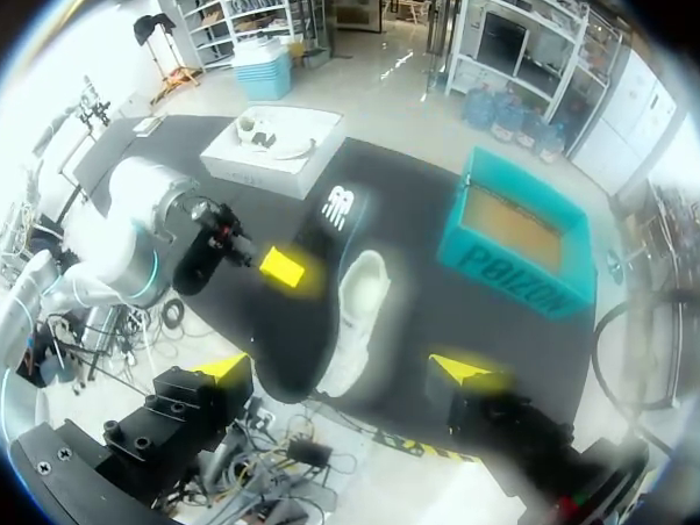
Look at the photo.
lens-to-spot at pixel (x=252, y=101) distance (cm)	221.6
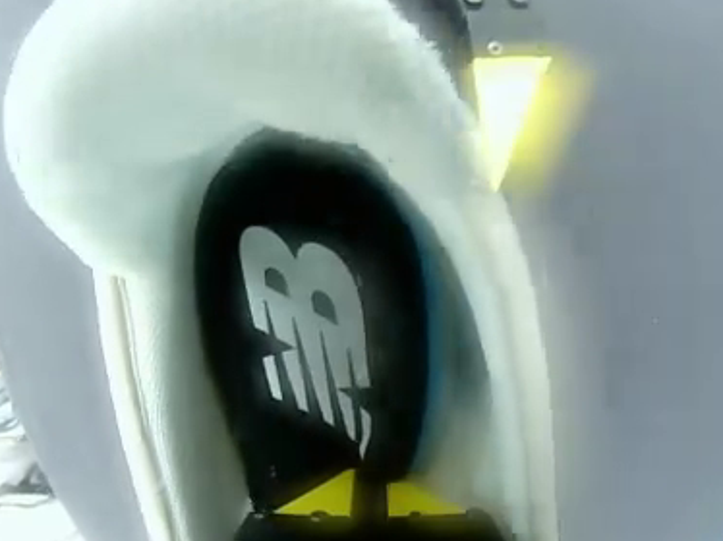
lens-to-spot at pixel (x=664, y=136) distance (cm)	11.8
